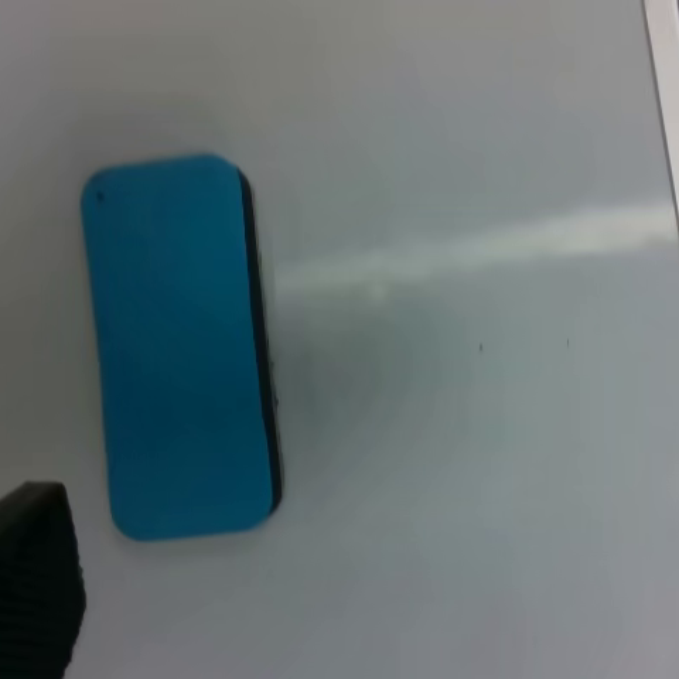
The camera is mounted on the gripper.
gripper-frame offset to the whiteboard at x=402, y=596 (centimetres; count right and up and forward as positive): -0.1, -9.0, +10.5
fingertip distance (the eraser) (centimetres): 15.6
